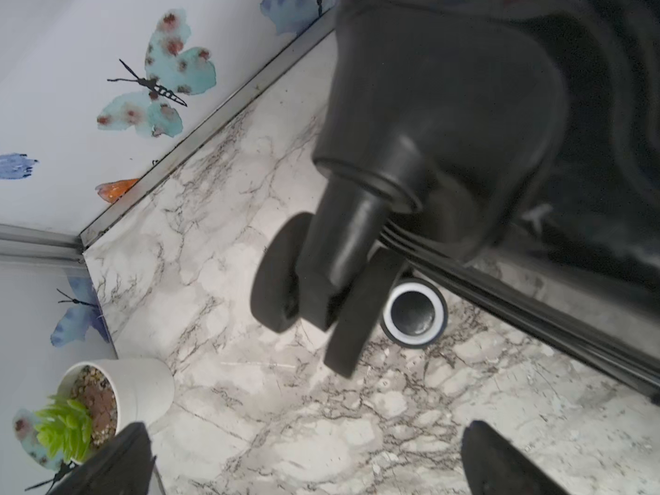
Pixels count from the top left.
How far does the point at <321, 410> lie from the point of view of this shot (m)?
0.311 m from the camera.
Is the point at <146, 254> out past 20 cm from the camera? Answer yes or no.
yes
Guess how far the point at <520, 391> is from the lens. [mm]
Estimated at 278 mm.
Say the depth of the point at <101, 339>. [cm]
40.4 cm or so.
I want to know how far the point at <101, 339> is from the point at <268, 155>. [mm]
I'd say 336 mm.
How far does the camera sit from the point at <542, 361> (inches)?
10.9 in, roughly.
